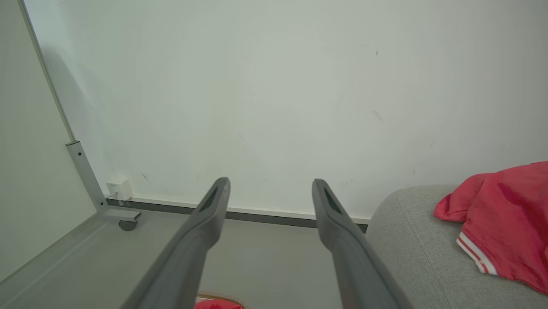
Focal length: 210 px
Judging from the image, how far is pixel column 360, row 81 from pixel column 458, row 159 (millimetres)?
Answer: Looks like 361 mm.
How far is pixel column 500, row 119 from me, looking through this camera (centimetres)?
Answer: 50.9 cm, roughly.
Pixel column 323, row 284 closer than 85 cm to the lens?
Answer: Yes.
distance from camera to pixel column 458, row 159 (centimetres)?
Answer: 58.0 cm or so.
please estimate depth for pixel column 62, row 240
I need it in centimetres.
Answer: Maybe 71.1 cm.
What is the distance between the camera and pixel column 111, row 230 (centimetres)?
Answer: Approximately 85.6 cm.
